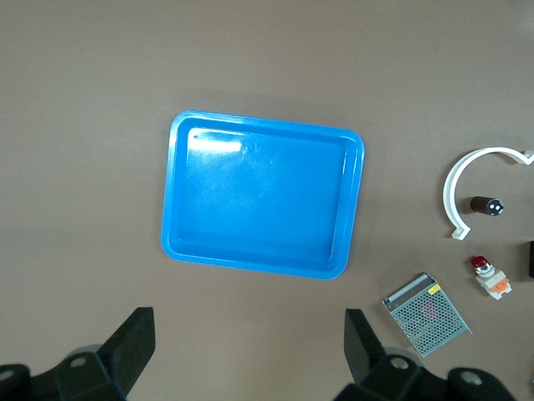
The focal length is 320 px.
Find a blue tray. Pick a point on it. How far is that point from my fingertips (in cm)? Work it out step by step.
Where the fingertips would meet: at (249, 326), depth ≈ 16.4 cm
Blue tray: at (262, 191), depth ≈ 59.2 cm
Forward = object depth − fingertip depth = 59.2 − 16.4 = 42.8 cm
Right of the fingertips ≈ -0.3 cm
Down from the fingertips ≈ -8.5 cm
Distance = √(forward² + right² + down²) = √(42.8² + (-0.3)² + (-8.5)²) = 43.6 cm
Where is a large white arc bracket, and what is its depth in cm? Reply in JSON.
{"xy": [460, 223], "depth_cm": 57.3}
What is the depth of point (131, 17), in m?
0.56
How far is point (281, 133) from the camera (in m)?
0.57
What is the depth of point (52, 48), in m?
0.57
